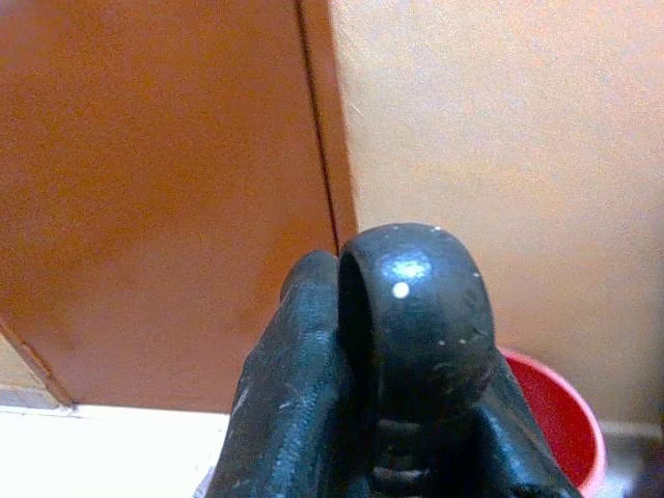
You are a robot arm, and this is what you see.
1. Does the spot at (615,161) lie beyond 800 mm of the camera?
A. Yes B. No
B.
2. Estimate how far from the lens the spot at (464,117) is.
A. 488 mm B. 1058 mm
A.
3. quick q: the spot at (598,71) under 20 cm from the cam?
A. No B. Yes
A.
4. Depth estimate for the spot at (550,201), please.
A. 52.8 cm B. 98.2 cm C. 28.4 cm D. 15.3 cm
A.
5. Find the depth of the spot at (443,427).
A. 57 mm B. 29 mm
A.
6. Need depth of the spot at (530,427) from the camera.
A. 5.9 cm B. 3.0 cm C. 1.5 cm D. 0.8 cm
A.
